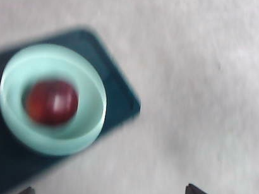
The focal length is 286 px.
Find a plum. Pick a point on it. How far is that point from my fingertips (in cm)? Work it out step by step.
Where the fingertips would meet: pixel (113, 193), depth ≈ 12.3 cm
Plum: pixel (52, 102), depth ≈ 32.7 cm
Ahead = object depth − fingertip depth = 32.7 − 12.3 = 20.4 cm
Right of the fingertips ≈ -6.9 cm
Down from the fingertips ≈ -5.6 cm
Distance = √(ahead² + right² + down²) = √(20.4² + (-6.9)² + (-5.6)²) = 22.3 cm
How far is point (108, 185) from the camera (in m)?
0.375
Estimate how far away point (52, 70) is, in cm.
37.2
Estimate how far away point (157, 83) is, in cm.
48.3
